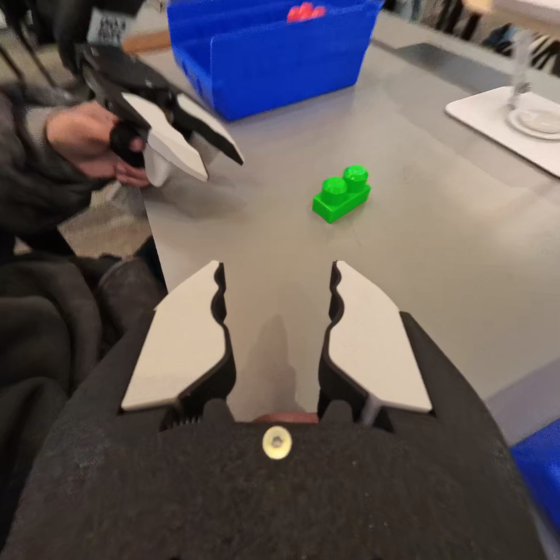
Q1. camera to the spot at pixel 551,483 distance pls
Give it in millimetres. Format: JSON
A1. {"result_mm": 120}

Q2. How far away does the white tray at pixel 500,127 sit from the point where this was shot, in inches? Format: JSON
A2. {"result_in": 13.9}

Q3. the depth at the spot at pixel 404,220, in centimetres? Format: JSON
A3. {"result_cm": 27.1}

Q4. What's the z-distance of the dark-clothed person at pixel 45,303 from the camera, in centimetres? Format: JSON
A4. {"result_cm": 22.9}

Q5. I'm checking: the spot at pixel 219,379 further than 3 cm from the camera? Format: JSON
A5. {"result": true}

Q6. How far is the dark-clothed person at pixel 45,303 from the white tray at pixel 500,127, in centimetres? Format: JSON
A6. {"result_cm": 62.7}

